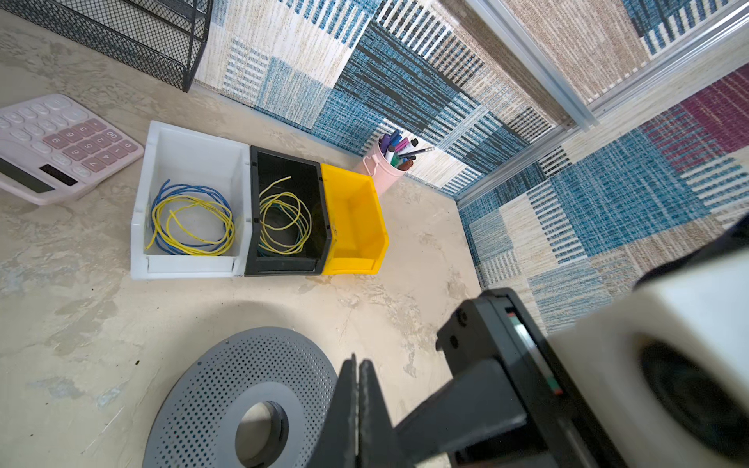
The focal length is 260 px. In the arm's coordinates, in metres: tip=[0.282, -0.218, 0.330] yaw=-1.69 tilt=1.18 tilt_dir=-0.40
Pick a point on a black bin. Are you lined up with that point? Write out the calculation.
Black bin: pixel (271, 166)
Going straight down, the gripper lands at: (217, 411)
Error right in the image: about -0.007 m, after correcting for the viewing angle (in raw pixels, the point is right of the landing spot)
Error up in the image: about 0.320 m
Image right, in the arm's axes = (cos(yaw), sin(yaw)) = (cos(-1.69), sin(-1.69)) = (-0.119, -0.993)
Image up, in the arm's axes = (-sin(yaw), cos(yaw)) = (0.993, -0.119)
Move = error right * image right + error up * image up = -0.007 * (-0.119, -0.993) + 0.320 * (0.993, -0.119) = (0.319, -0.031) m
Goal = tip + move = (0.282, -0.218) + (0.319, -0.031) = (0.601, -0.249) m
Distance to move = sqrt(0.319^2 + (-0.031)^2) = 0.321 m
Lined up (within 0.02 m)? 0.321 >= 0.02, so no
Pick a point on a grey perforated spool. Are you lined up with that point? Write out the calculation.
Grey perforated spool: pixel (266, 364)
Going straight down, the gripper lands at: (217, 411)
Error right in the image: about 0.040 m
Error up in the image: about 0.043 m
Image right, in the arm's axes = (cos(yaw), sin(yaw)) = (cos(-1.69), sin(-1.69)) = (-0.119, -0.993)
Image up, in the arm's axes = (-sin(yaw), cos(yaw)) = (0.993, -0.119)
Move = error right * image right + error up * image up = 0.040 * (-0.119, -0.993) + 0.043 * (0.993, -0.119) = (0.038, -0.045) m
Goal = tip + move = (0.282, -0.218) + (0.038, -0.045) = (0.320, -0.263) m
Distance to move = sqrt(0.038^2 + (-0.045)^2) = 0.059 m
Lined up (within 0.02 m)? 0.059 >= 0.02, so no
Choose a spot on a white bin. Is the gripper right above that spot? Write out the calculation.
White bin: pixel (193, 158)
Going straight down, the gripper lands at: (217, 411)
Error right in the image: about -0.111 m
Error up in the image: about 0.290 m
Image right, in the arm's axes = (cos(yaw), sin(yaw)) = (cos(-1.69), sin(-1.69)) = (-0.119, -0.993)
Image up, in the arm's axes = (-sin(yaw), cos(yaw)) = (0.993, -0.119)
Move = error right * image right + error up * image up = -0.111 * (-0.119, -0.993) + 0.290 * (0.993, -0.119) = (0.301, 0.076) m
Goal = tip + move = (0.282, -0.218) + (0.301, 0.076) = (0.583, -0.142) m
Distance to move = sqrt(0.301^2 + 0.076^2) = 0.310 m
Lined up (within 0.02 m)? 0.310 >= 0.02, so no
